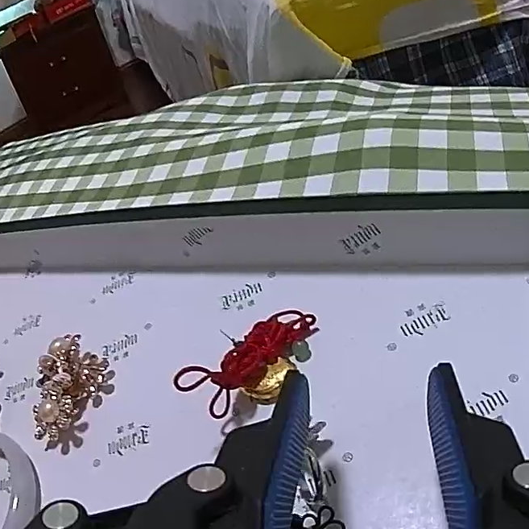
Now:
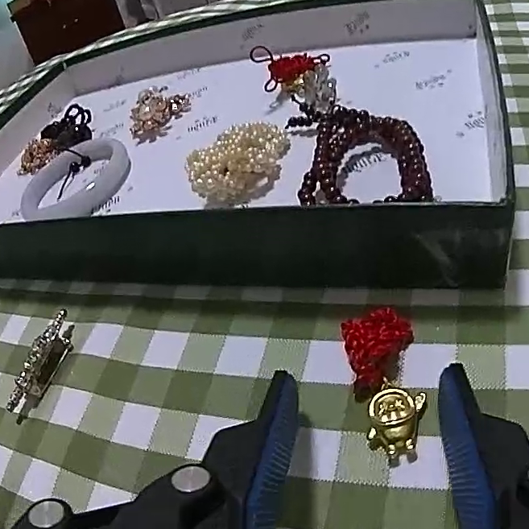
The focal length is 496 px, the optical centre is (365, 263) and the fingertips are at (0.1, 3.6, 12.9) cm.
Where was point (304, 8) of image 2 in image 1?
[273, 212]
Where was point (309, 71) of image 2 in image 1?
[281, 358]
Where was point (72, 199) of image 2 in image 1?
out of view
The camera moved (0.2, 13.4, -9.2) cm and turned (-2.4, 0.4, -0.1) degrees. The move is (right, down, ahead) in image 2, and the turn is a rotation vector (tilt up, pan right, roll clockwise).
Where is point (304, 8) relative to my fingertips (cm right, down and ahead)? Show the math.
Same point in image 1: (273, 212)
Lens distortion: too large to triangulate
Estimated depth ≈ 28.8 cm
Right of the camera ≈ -3.9 cm
Down from the camera ≈ -16.5 cm
From the fingertips = (right, down, depth) - fingertips = (-3.9, -16.5, 28.8) - (0.1, 3.6, 12.9) = (-4.0, -20.1, 15.9) cm
Would the fingertips close on that exact spot? no
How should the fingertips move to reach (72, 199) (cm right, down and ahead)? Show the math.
Same point in image 1: out of view, so can't triangulate
Estimated depth ≈ 21.1 cm
Right of the camera ≈ -14.4 cm
Down from the camera ≈ -3.2 cm
From the fingertips = (right, down, depth) - fingertips = (-14.4, -3.2, 21.1) - (0.1, 3.6, 12.9) = (-14.5, -6.8, 8.2) cm
Would the fingertips close on that exact spot? no
